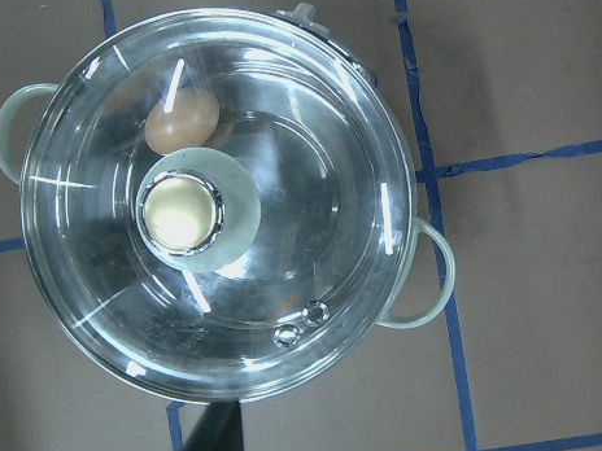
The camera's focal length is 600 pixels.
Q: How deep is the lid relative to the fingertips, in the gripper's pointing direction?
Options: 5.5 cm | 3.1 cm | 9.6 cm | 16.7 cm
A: 16.7 cm
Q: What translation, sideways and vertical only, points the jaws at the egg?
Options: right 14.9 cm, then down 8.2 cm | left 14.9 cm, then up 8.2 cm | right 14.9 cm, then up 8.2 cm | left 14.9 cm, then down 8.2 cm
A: left 14.9 cm, then up 8.2 cm
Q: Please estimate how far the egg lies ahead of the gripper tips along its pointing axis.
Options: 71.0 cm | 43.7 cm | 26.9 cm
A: 26.9 cm
